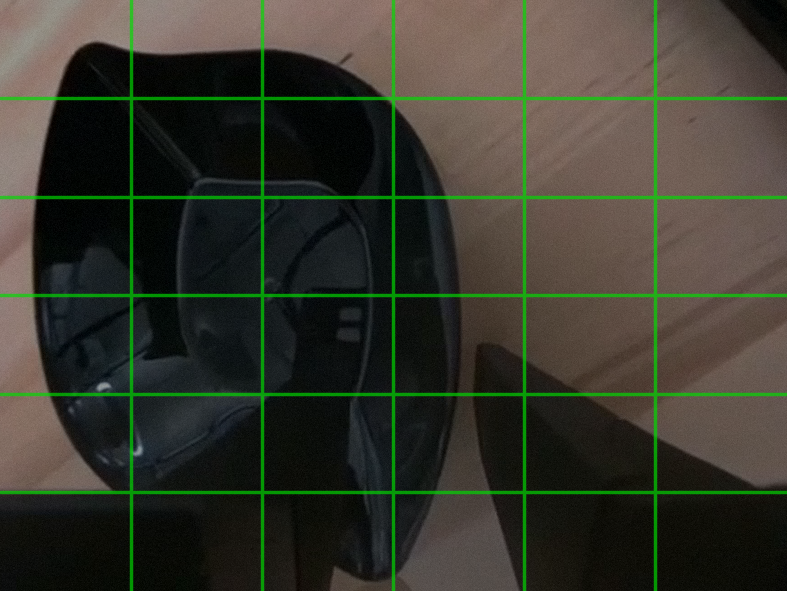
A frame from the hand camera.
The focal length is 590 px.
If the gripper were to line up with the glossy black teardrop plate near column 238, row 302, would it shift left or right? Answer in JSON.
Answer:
{"value": "left"}
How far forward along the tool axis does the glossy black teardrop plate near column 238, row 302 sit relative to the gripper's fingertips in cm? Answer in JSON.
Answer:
{"value_cm": 1.1}
